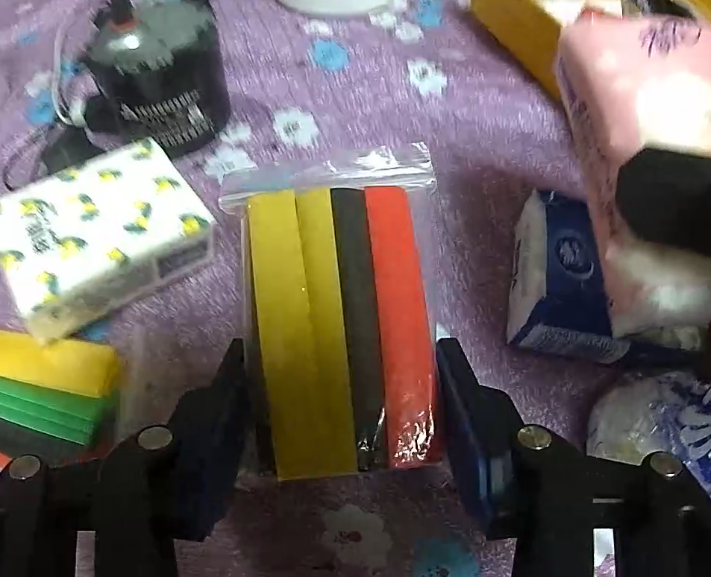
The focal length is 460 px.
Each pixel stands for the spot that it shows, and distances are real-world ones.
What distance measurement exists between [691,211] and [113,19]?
0.200 m

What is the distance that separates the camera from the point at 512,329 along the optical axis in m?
0.142

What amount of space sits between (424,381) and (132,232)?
95 mm

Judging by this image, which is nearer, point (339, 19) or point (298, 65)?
point (298, 65)

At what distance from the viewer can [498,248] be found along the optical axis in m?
0.166

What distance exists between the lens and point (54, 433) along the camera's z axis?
0.357ft

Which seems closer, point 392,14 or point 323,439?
point 323,439

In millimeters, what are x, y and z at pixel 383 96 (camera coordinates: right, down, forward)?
(13, -89, 200)

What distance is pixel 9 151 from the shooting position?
18.3 cm

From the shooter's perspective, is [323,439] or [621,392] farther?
[621,392]

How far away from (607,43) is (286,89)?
0.155 meters

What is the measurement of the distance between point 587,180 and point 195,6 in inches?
6.58

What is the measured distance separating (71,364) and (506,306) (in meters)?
0.144

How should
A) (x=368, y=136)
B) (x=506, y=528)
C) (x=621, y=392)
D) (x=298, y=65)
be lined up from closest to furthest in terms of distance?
1. (x=506, y=528)
2. (x=621, y=392)
3. (x=368, y=136)
4. (x=298, y=65)

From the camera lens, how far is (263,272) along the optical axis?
113mm

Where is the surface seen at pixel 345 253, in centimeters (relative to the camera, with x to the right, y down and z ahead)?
(-0.3, -0.9, 11.5)

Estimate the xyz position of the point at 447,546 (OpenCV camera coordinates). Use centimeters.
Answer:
(2.6, 7.4, 11.5)

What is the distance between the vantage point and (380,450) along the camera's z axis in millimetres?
101

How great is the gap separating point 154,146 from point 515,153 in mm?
152

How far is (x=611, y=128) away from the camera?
81 mm

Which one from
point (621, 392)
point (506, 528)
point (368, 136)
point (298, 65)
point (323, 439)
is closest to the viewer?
point (506, 528)

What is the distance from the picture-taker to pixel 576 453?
7.5 cm

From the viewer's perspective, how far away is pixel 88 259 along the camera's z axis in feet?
0.390
